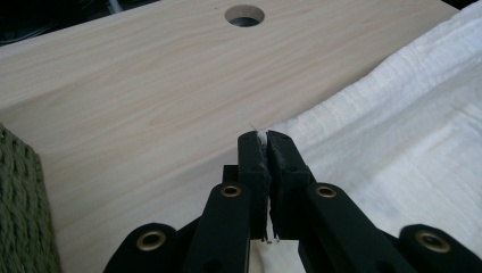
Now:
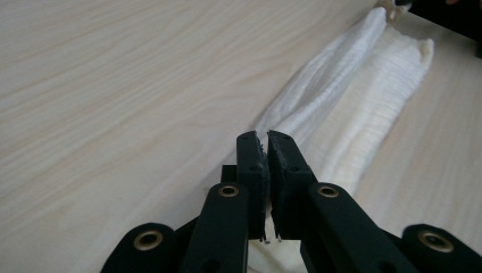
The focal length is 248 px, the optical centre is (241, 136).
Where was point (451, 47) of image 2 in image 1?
out of view
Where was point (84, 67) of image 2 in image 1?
hidden
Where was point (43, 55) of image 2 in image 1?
[204, 122]
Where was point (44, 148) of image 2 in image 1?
hidden
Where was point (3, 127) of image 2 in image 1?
[172, 211]
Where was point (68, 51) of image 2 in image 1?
[226, 121]
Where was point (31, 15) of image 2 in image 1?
[192, 69]
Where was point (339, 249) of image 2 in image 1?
on the gripper
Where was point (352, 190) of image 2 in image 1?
out of view
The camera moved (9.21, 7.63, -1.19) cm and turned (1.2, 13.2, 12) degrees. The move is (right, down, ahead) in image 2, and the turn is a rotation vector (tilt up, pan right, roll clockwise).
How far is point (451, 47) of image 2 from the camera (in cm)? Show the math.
Match in image 1: out of view, so can't triangulate
Depth: about 28.9 cm
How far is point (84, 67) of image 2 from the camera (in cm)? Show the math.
Match in image 1: hidden, so can't triangulate
Depth: about 21.3 cm
